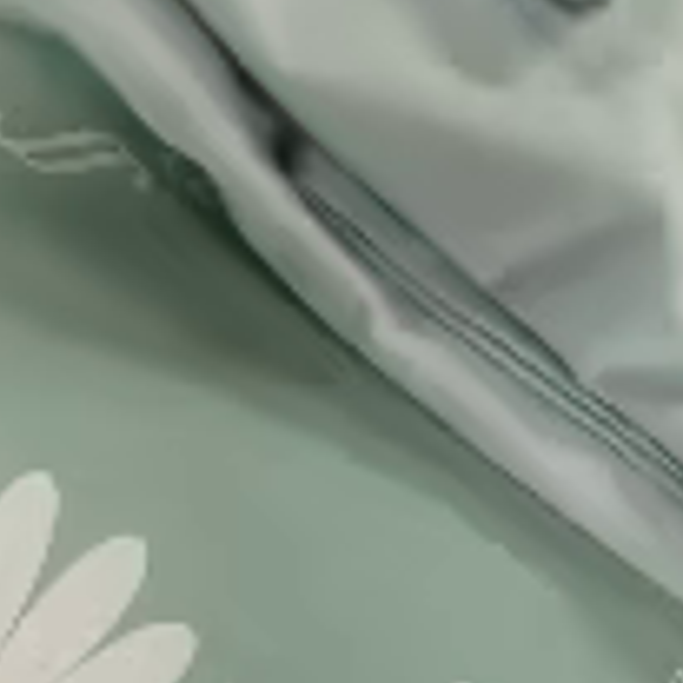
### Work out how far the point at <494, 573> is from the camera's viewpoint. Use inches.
About 13.1in

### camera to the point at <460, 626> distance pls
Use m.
About 0.328m

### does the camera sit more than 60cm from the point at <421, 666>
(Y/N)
N

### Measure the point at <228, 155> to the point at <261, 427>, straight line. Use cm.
About 5.1cm

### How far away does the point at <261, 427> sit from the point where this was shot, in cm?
About 30.3cm

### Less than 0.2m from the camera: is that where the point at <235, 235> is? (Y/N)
N

